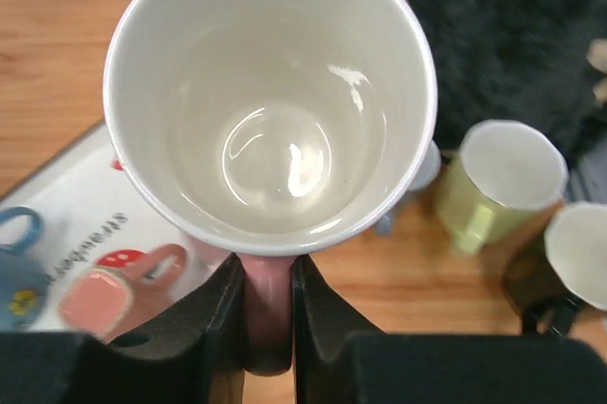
If a strip of tape covers one side edge of the picture far enough to hide the yellow-green mug at pixel (502, 184) but not the pink mug at pixel (115, 298), which edge is it on: right or left?
Answer: Right.
Would a person facing the camera need to reach to their left to get the yellow-green mug at pixel (502, 184)?
Answer: Yes.
Suppose the photo is turned upside down. Does the pink mug at pixel (115, 298) end up nearer the top than the yellow-green mug at pixel (502, 184)?
Answer: Yes.
